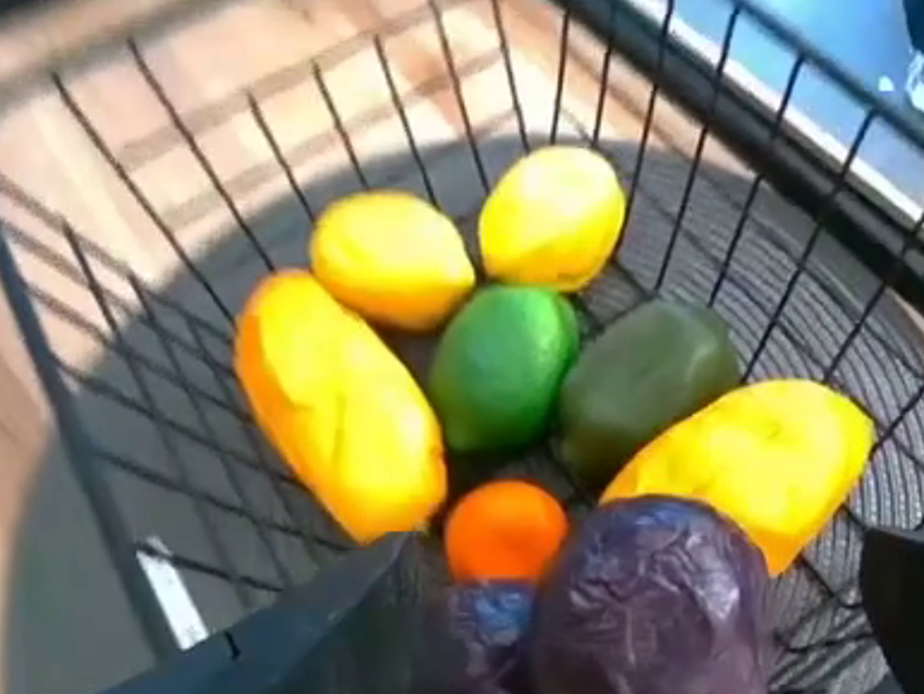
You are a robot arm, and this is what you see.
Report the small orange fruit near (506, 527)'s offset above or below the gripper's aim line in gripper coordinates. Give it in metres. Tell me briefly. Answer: The gripper should go 0.066m down.
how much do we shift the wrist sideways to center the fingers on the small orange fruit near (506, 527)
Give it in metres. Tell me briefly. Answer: 0.033m left, approximately.
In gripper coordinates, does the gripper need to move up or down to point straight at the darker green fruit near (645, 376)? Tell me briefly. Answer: It's down in the gripper's frame.
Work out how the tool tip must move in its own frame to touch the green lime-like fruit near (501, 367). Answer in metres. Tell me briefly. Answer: It's 0.036m left, 0.021m down and 0.170m forward in the gripper's frame.
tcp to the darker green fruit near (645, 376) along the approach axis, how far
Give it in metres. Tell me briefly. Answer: That'd be 0.161m.
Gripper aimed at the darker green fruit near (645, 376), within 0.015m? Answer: no
